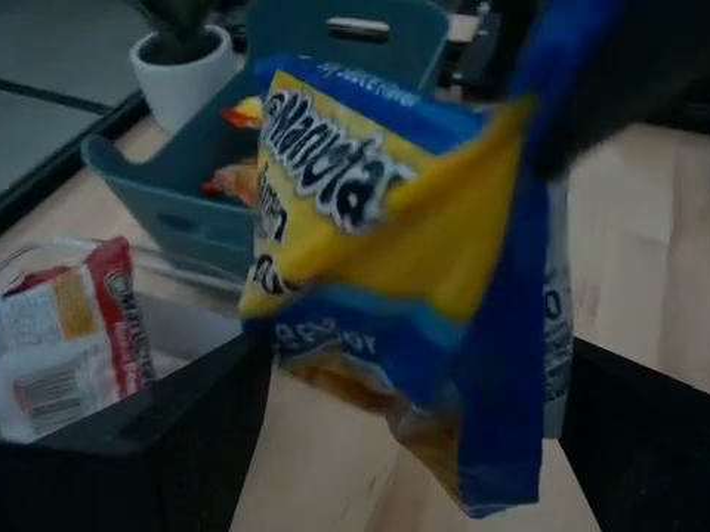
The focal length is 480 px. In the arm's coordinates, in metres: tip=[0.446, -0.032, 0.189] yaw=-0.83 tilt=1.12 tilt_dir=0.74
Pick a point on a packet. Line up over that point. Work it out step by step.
Packet: at (394, 281)
Where the gripper would land: (411, 353)
Gap right in the picture ≈ -0.005 m
Gap up in the picture ≈ -0.013 m, after correcting for the viewing angle (in raw pixels, the point is above the landing spot)
Picture right, in the arm's axes = (cos(yaw), sin(yaw)) = (cos(-0.83), sin(-0.83)) = (0.675, -0.738)
Picture up, in the arm's axes = (-sin(yaw), cos(yaw)) = (0.738, 0.675)
Move = gap right × picture right + gap up × picture up = -0.005 × (0.675, -0.738) + (-0.013) × (0.738, 0.675) = (-0.013, -0.005) m
Target = tip + move = (0.446, -0.032) + (-0.013, -0.005) = (0.433, -0.037) m
Distance to move = √((-0.013)² + (-0.005)²) = 0.014 m
Lined up before moving (within 0.02 m)? 0.014 < 0.02, so yes
